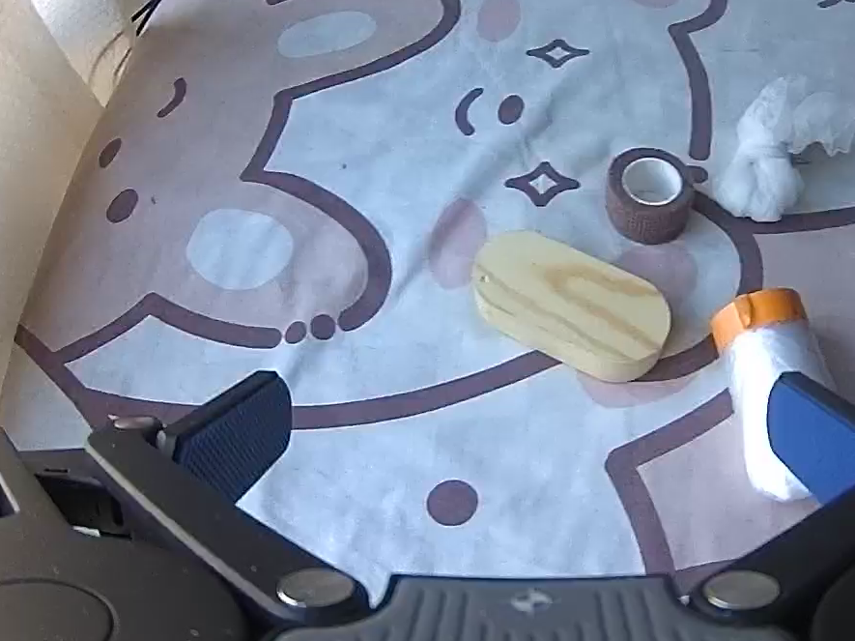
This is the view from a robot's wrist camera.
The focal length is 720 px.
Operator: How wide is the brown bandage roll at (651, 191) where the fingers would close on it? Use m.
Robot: Around 0.043 metres, I'd say.
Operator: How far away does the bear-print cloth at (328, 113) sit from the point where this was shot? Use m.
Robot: That's 0.418 metres.
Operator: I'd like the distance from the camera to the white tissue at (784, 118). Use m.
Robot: Approximately 0.350 metres.
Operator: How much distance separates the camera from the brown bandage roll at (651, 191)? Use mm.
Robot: I'd say 368 millimetres.
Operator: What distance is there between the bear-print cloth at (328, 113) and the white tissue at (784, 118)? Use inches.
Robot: Straight line: 10.2 inches.
